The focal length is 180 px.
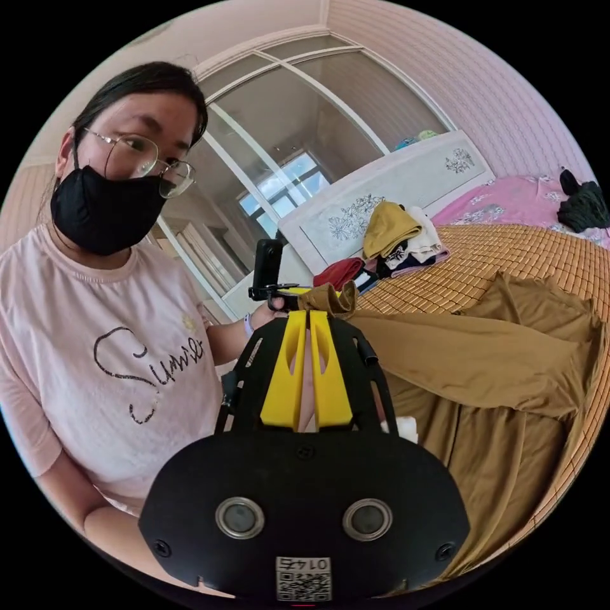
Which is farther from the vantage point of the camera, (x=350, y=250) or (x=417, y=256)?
(x=350, y=250)

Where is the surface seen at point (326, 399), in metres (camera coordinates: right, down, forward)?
(0.008, 0.035, 0.064)

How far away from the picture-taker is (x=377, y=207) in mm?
655

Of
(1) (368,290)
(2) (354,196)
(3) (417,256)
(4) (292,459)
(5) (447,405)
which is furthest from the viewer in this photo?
(2) (354,196)

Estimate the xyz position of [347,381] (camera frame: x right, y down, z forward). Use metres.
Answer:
(0.017, 0.030, 0.071)

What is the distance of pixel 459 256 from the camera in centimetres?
43.7

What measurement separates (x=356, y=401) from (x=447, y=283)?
513 millimetres

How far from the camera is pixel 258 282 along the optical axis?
0.941 ft

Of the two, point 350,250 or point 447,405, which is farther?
point 350,250

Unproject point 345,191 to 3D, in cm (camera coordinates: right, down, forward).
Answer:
(21.3, -64.2, 82.6)

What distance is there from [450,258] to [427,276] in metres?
0.113

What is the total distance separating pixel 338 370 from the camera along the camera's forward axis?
0.076 metres

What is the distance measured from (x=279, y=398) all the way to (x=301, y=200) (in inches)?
43.93

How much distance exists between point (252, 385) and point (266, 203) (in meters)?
1.103

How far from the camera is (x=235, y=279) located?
1.172 metres

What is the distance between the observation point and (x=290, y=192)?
932 mm

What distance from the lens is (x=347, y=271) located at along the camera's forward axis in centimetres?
66.6

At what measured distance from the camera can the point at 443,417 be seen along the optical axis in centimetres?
18.1

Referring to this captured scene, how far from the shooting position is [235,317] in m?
1.207

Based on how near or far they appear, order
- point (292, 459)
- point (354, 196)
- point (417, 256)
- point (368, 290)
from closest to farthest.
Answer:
point (292, 459)
point (417, 256)
point (368, 290)
point (354, 196)

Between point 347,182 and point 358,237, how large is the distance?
0.322 metres

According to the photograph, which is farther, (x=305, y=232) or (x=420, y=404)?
(x=305, y=232)

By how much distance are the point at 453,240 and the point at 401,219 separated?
254 millimetres
